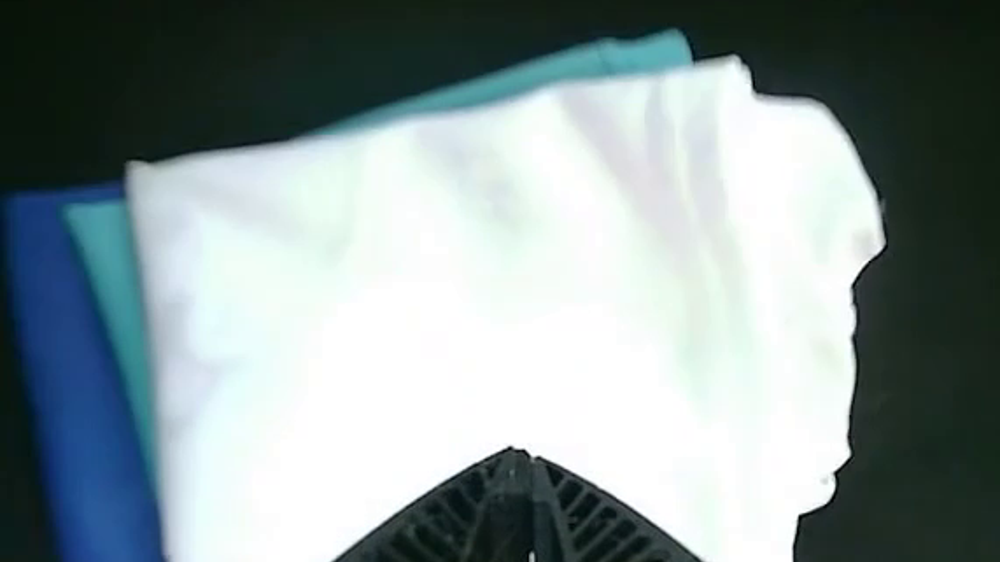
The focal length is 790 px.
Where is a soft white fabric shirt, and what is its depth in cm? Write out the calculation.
Pixel: (592, 275)
Edge pixels: (157, 407), (852, 334)
Apparent size = √((852 − 157)² + (407 − 334)²) = 699 px
Actual size ≈ 20.6 cm
Depth = focal length × actual size / apparent size = 790 × 20.6 / 699 = 23.3 cm
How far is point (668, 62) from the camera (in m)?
0.257
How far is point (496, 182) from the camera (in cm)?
23.8
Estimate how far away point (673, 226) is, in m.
0.246
